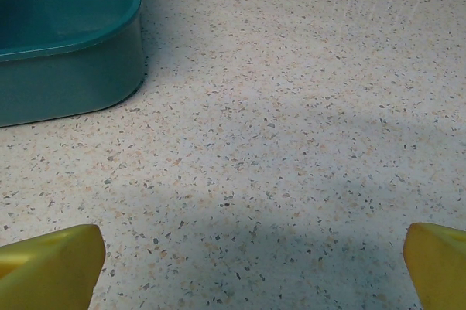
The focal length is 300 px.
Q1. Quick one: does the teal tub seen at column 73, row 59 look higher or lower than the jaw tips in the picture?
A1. higher

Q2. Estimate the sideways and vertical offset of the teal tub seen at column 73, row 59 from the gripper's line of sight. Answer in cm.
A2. 10.2 left; 3.2 up

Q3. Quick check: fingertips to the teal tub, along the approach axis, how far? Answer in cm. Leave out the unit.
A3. 10.2

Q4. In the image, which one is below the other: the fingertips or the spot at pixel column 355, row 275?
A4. the spot at pixel column 355, row 275

